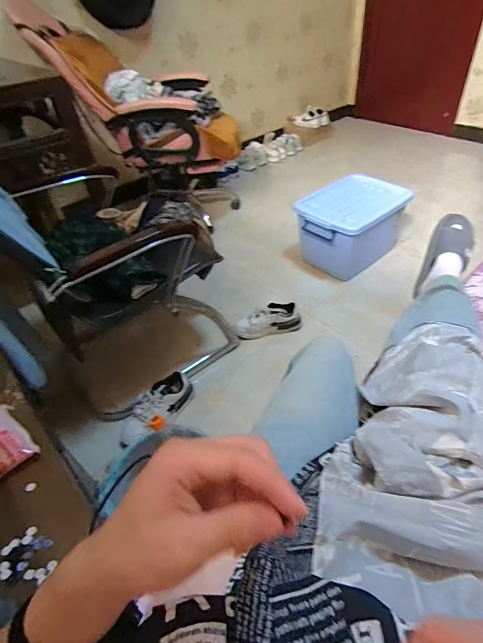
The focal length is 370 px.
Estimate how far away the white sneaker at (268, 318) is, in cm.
145.0
